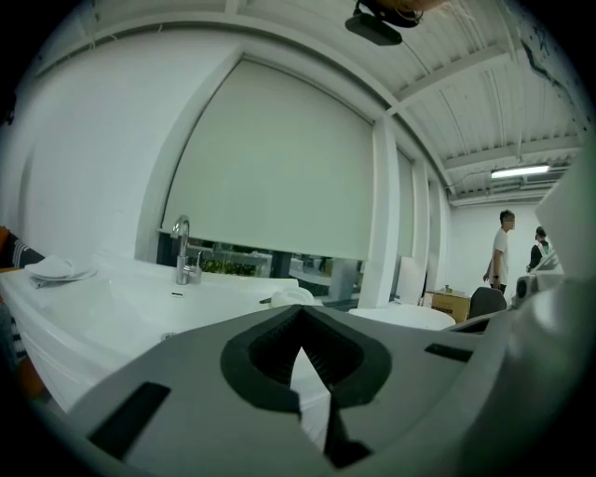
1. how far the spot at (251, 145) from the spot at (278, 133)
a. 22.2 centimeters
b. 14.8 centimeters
a.
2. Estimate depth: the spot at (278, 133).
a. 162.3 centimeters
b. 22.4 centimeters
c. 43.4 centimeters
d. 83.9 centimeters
d.
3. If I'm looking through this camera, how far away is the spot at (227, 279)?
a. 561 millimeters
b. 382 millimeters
a.
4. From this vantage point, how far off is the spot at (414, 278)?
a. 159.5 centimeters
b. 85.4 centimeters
a.
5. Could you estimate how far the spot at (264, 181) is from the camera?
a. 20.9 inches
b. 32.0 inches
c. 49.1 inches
b.
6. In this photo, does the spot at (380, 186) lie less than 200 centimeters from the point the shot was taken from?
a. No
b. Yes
b.
